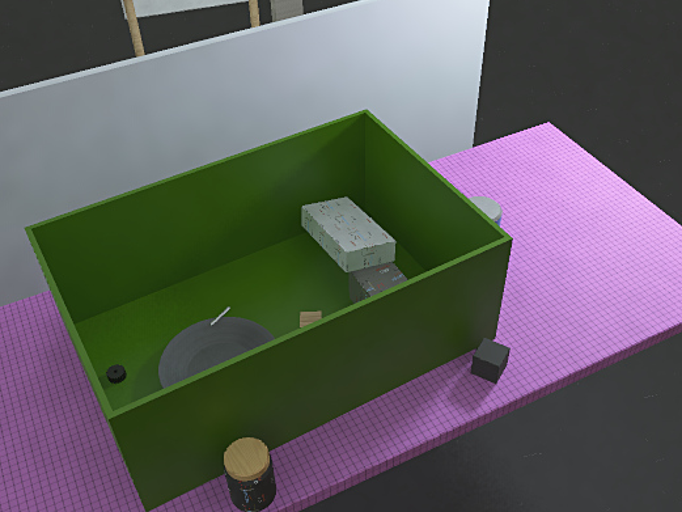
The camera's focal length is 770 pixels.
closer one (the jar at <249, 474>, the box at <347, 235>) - the jar
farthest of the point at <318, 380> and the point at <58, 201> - the point at <58, 201>
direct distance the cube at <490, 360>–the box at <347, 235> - 0.31 m
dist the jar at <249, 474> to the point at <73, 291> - 0.48 m
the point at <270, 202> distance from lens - 1.36 m
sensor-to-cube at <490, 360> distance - 1.17 m
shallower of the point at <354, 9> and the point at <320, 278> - the point at <320, 278>
